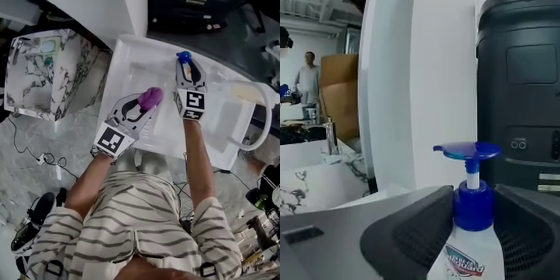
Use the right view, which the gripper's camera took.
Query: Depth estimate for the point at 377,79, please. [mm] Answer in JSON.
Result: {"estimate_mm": 383}
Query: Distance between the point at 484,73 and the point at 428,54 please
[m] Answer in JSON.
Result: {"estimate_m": 0.243}
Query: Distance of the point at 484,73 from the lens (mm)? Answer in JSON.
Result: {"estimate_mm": 435}
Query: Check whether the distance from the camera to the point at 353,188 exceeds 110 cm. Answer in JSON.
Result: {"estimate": false}
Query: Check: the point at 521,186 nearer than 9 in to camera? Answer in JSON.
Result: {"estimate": false}
